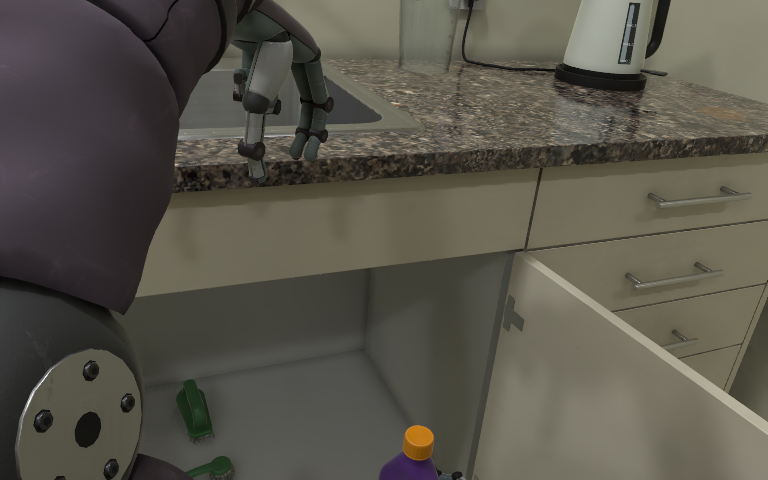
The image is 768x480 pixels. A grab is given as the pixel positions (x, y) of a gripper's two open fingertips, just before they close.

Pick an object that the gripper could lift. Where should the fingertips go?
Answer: [[177, 412], [212, 403]]

